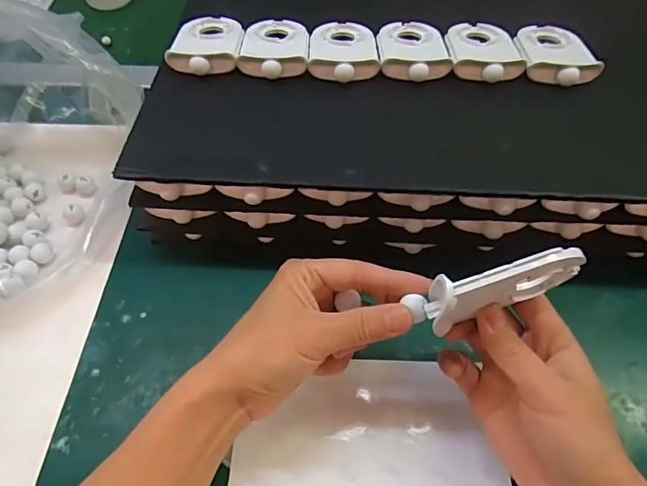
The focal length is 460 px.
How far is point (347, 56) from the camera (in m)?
0.385
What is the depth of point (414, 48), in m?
0.384
